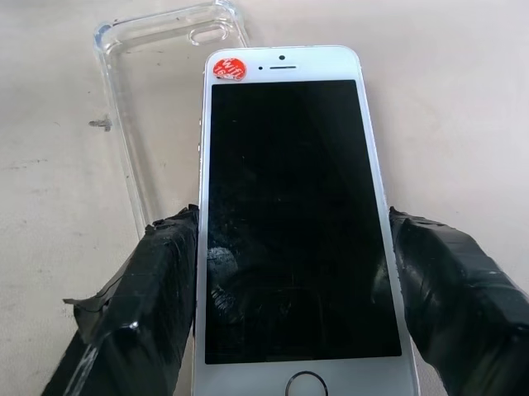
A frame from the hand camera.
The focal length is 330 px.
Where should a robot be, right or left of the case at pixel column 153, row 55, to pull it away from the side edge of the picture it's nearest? right
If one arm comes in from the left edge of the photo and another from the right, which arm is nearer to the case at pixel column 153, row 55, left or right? left
